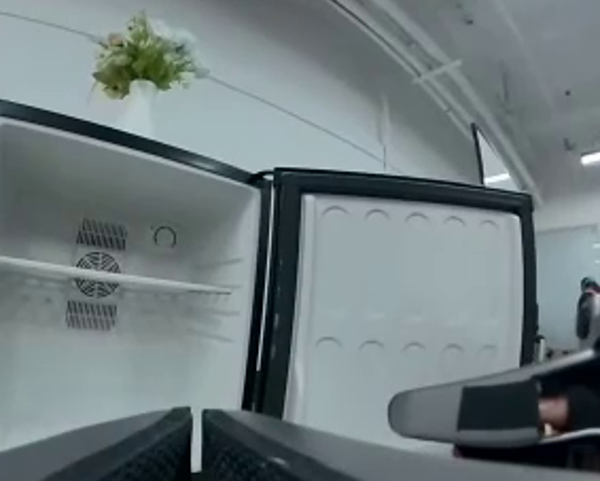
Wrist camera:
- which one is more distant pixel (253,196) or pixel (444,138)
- Pixel (444,138)
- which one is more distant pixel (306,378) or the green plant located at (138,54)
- The green plant located at (138,54)
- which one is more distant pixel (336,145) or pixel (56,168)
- Pixel (336,145)
